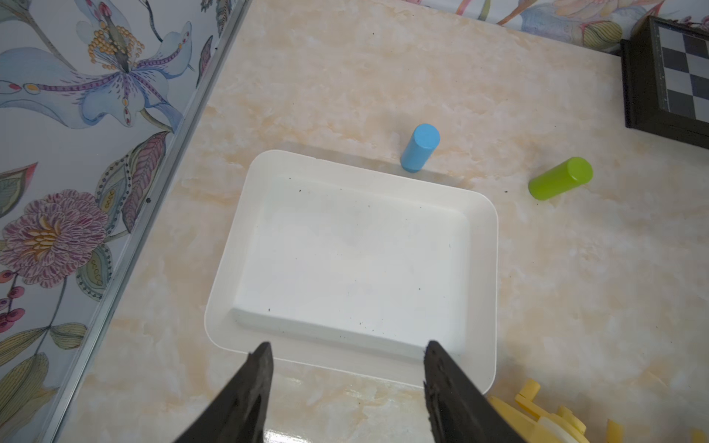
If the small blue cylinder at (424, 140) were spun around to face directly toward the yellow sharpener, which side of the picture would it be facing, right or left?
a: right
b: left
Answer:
a
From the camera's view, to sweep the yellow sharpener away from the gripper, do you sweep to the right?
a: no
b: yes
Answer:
b
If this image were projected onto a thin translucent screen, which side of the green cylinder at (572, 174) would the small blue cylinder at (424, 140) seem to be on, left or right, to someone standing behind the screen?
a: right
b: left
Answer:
a
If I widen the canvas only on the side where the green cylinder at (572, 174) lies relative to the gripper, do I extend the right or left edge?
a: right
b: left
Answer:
a
